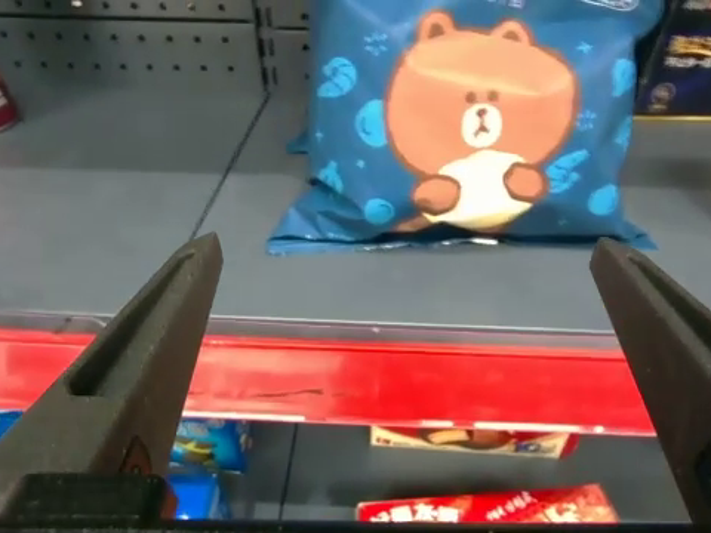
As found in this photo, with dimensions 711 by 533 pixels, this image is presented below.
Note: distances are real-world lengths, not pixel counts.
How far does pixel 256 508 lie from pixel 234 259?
0.435 meters

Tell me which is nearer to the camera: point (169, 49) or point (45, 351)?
point (45, 351)

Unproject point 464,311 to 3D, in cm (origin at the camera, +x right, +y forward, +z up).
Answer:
(5.3, 23.5, -2.2)

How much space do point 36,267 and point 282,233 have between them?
13.0 cm

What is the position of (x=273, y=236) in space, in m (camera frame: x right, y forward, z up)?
(-0.046, 0.277, 0.017)

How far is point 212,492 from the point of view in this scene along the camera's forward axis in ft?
1.565

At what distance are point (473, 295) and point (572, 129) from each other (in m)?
0.094

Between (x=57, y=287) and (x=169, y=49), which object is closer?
(x=57, y=287)

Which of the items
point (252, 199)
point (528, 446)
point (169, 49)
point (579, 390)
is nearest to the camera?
point (579, 390)

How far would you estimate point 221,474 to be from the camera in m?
0.612

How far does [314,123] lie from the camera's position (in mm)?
258

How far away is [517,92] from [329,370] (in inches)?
6.37

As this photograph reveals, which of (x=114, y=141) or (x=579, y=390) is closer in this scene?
(x=579, y=390)

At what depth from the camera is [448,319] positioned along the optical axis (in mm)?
230

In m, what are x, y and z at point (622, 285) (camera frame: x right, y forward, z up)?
(0.061, 0.107, -0.004)

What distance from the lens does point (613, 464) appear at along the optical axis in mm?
613

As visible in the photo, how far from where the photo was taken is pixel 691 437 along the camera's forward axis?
3.26 inches

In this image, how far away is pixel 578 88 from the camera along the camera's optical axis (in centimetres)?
22.5

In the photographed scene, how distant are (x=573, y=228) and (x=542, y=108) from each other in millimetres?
69

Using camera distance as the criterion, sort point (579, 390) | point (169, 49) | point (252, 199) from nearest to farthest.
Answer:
1. point (579, 390)
2. point (252, 199)
3. point (169, 49)

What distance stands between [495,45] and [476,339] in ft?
0.461

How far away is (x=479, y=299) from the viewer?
0.788ft

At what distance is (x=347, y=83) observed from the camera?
238mm
